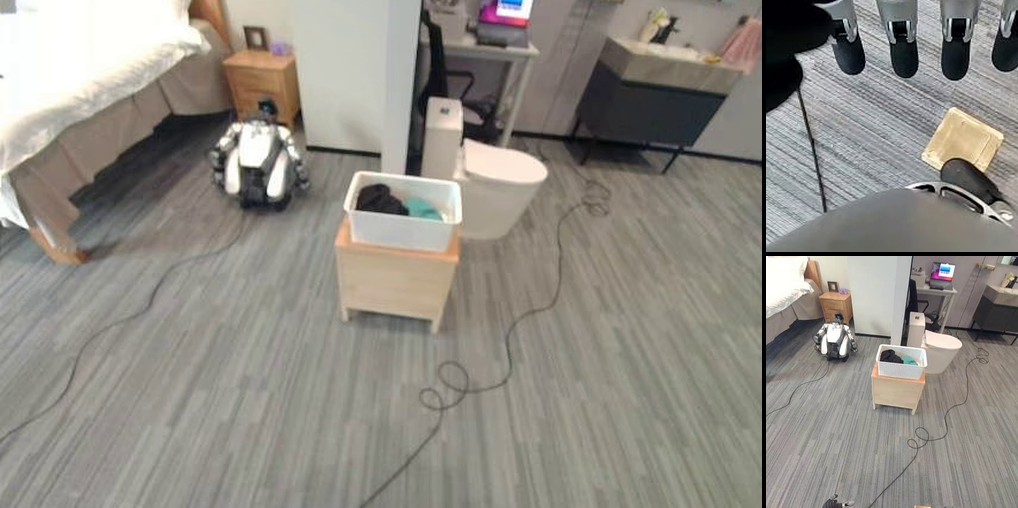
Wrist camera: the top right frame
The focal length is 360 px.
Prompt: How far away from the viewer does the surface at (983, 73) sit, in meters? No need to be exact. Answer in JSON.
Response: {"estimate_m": 0.59}

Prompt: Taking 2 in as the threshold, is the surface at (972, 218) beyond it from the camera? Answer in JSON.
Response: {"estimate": true}

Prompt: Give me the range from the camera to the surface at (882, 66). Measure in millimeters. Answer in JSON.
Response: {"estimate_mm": 624}

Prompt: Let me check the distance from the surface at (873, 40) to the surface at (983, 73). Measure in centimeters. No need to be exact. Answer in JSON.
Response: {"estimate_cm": 19}

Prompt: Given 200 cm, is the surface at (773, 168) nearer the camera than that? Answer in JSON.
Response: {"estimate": true}

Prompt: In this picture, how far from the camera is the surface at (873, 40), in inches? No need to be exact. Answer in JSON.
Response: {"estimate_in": 25}

